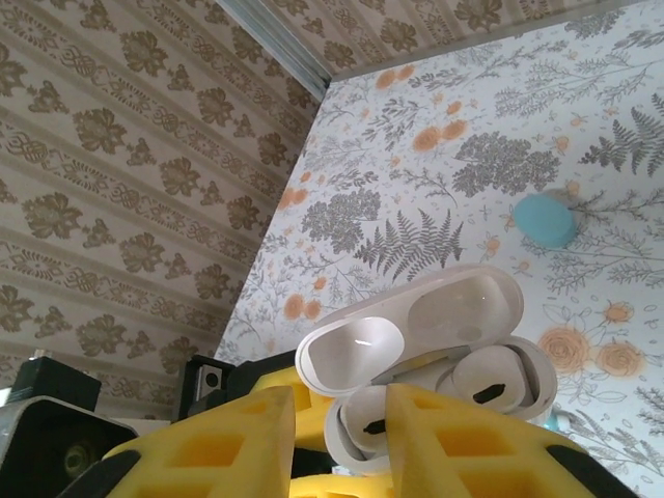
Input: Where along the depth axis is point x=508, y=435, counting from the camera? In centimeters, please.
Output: About 6.6 cm.
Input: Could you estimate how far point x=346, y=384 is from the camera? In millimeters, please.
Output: Estimated at 106 mm.
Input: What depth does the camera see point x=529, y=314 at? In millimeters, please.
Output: Looks like 384 mm.
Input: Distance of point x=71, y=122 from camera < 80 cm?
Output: yes
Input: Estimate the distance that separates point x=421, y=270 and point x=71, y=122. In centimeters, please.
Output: Estimated: 52.7 cm.
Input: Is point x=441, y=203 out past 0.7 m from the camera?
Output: no
